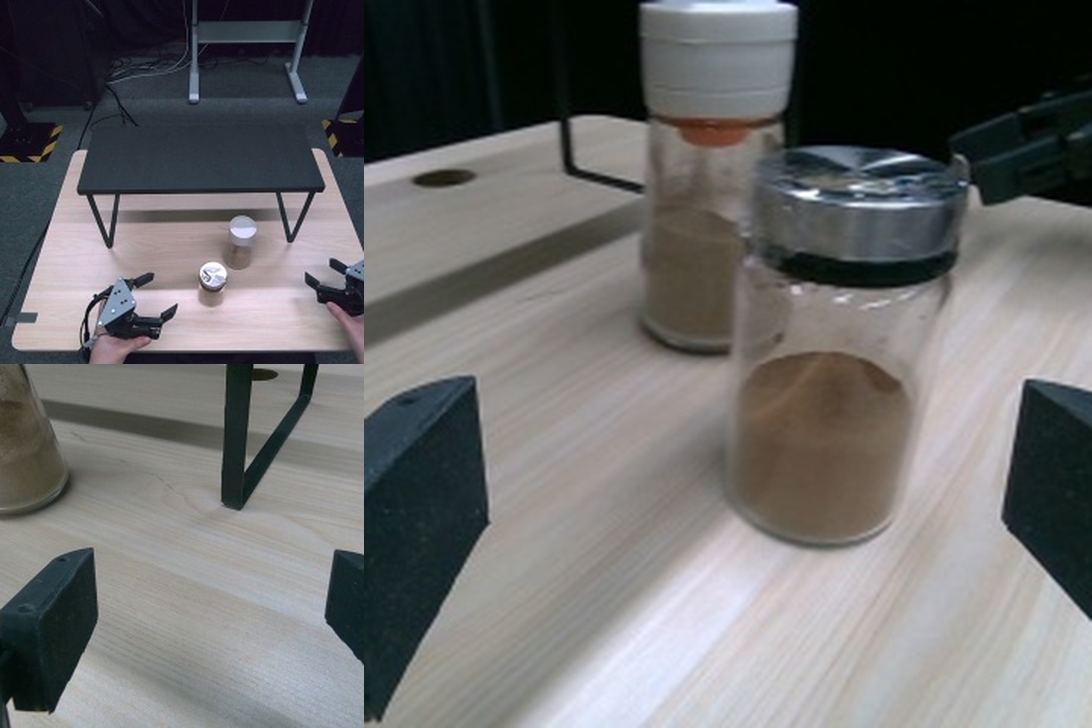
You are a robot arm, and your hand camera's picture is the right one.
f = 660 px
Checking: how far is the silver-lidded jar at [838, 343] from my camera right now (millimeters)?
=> 179 millimeters.
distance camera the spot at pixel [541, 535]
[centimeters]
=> 20.5 centimeters.
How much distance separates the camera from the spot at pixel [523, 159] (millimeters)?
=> 579 millimeters.
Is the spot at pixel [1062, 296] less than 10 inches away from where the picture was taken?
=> Nope.
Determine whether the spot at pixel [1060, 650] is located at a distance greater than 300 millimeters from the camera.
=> Nope.
